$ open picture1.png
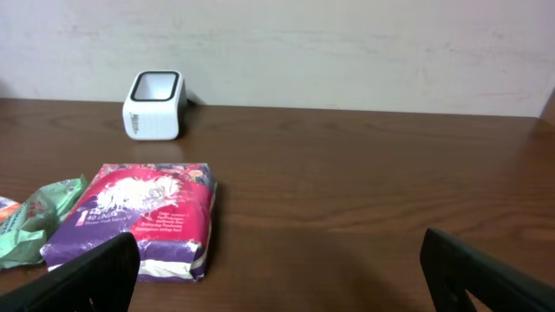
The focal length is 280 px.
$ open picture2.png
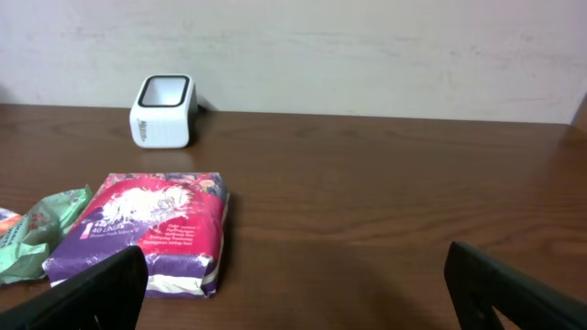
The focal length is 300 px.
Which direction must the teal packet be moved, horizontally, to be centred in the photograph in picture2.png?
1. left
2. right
2
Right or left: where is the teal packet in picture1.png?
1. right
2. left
2
